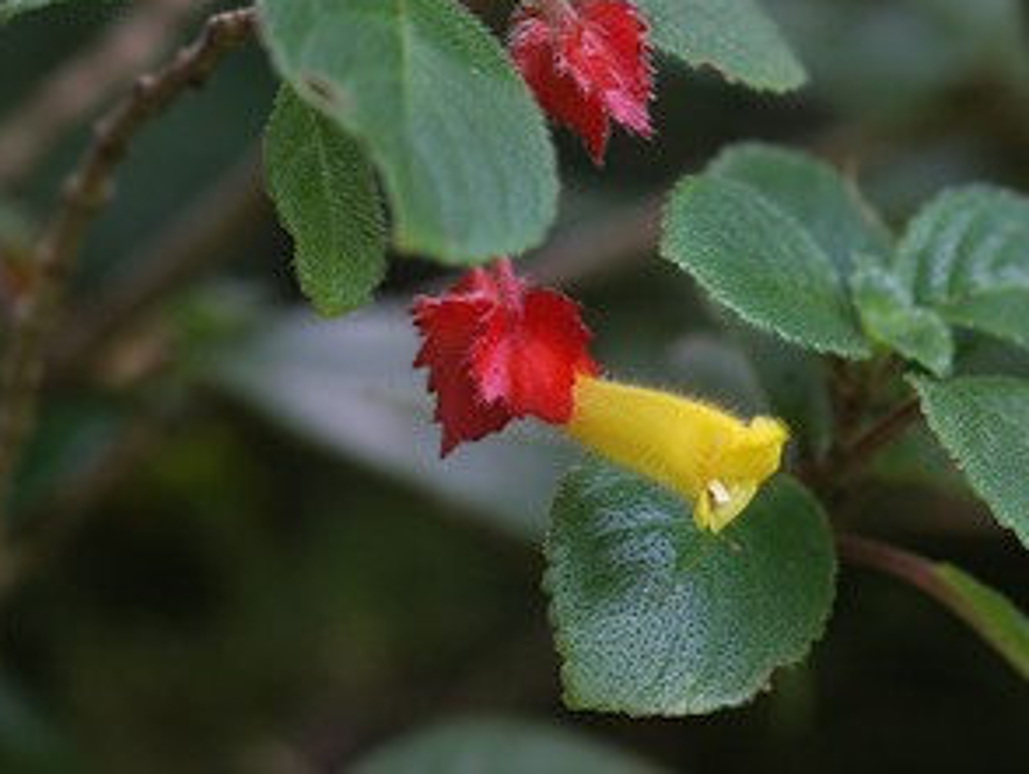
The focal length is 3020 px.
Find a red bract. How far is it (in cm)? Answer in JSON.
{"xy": [498, 355], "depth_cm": 35.0}
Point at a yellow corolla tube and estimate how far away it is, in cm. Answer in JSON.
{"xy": [680, 446], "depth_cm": 35.3}
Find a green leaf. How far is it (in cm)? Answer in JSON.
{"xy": [411, 92], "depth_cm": 31.6}
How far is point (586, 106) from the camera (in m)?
0.352
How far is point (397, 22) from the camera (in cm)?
32.6
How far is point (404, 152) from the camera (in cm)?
30.9
